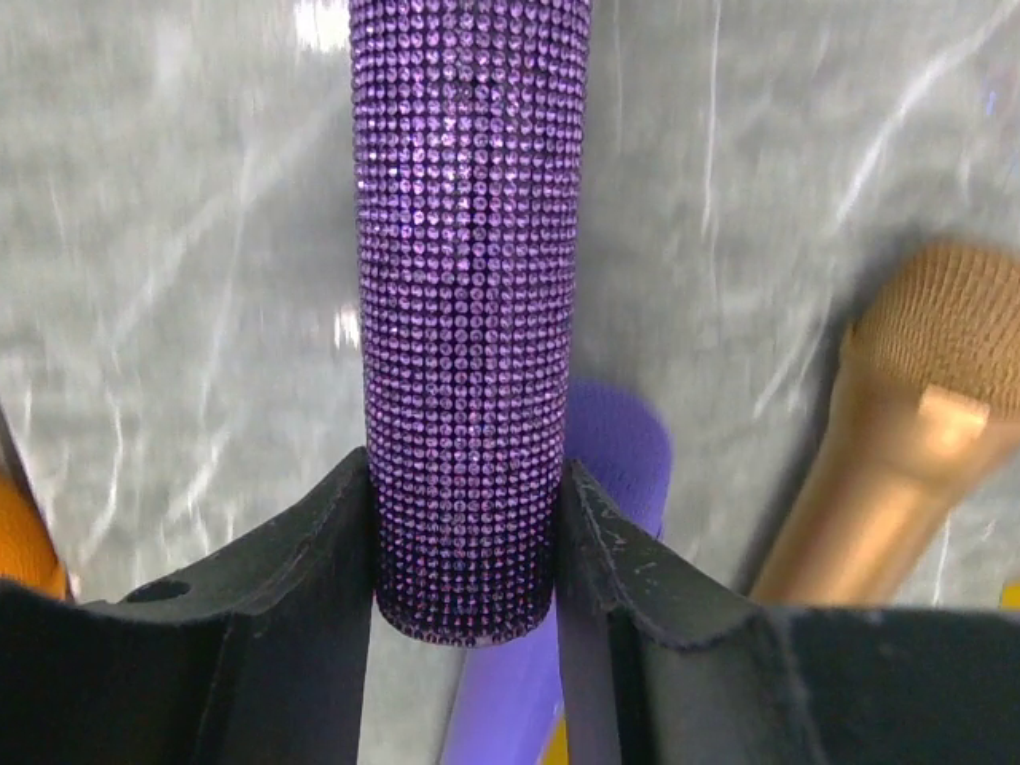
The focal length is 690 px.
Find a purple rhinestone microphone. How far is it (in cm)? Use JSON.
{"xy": [469, 64], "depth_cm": 9.4}
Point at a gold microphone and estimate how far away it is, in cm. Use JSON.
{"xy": [958, 354], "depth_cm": 15.4}
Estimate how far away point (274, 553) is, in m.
0.088
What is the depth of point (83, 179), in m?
0.163
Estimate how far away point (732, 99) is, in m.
0.164
